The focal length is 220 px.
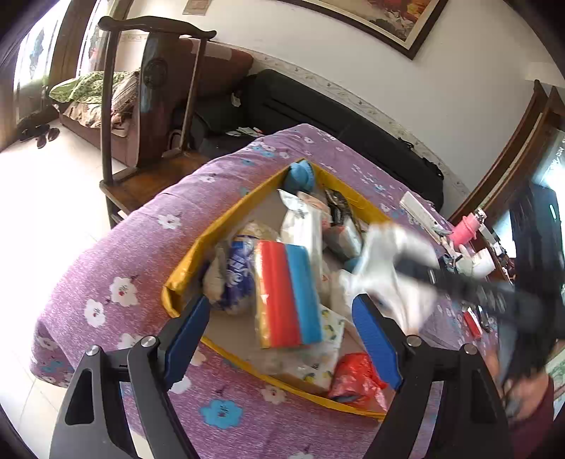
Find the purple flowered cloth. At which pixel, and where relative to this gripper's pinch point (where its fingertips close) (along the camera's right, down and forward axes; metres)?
[117,268], offset (-0.129, -0.010, 0.004)

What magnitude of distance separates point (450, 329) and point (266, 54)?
6.802 feet

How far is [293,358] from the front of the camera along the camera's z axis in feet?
0.45

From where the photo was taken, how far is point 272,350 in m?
0.14

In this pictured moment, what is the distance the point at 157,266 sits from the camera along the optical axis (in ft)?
0.51

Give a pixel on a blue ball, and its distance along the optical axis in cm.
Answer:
(300,175), 30.0 cm

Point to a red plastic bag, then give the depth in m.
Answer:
[353,378], 0.133 m

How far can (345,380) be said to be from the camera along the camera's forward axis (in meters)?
0.13

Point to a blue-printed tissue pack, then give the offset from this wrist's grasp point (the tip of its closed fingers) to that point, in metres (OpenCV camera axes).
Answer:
(237, 275), offset (-0.033, -0.006, 0.031)

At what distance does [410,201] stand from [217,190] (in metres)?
0.67

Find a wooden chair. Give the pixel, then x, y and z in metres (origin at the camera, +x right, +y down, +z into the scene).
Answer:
(155, 92), at (-0.395, -0.457, 0.484)

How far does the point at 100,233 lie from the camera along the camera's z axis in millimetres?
818

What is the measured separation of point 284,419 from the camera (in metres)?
0.12

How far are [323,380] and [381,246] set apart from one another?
4.69 inches

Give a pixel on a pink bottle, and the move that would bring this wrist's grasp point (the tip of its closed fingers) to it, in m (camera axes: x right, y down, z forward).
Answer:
[468,226], offset (0.690, -0.076, 0.452)

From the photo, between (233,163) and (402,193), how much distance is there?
2.050 feet

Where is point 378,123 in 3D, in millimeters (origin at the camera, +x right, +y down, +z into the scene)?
(795, -940, 1491)

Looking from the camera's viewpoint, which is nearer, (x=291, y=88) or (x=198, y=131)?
(x=198, y=131)

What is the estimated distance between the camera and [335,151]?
63.8cm

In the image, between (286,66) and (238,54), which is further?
(286,66)

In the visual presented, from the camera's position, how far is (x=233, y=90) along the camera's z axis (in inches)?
53.71

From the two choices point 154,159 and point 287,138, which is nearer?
point 287,138

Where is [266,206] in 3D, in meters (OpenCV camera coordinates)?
(-0.020, -0.040, 0.272)
